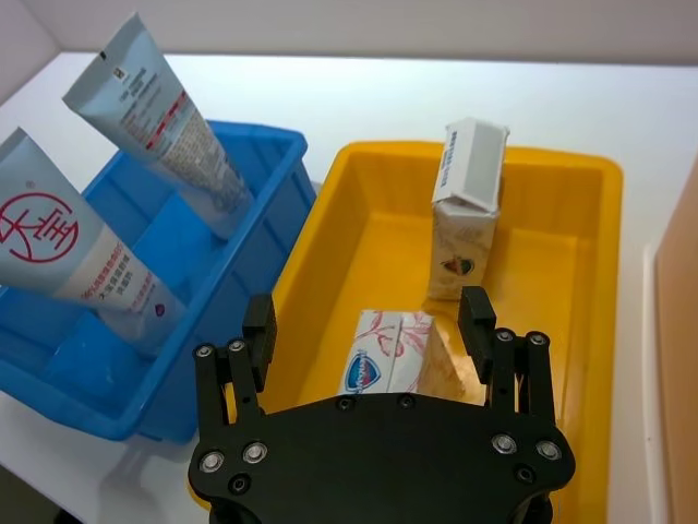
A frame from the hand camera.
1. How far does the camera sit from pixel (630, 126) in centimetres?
35.7 centimetres
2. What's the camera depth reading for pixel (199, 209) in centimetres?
34.2 centimetres
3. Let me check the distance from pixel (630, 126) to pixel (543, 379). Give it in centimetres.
31.5 centimetres
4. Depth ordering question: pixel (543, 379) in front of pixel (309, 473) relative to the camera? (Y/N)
N
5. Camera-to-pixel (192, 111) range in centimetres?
30.0 centimetres
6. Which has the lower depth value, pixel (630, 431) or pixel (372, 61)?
pixel (630, 431)
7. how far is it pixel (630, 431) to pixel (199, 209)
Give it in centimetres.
32.8 centimetres
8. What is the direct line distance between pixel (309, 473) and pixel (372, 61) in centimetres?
47.3 centimetres
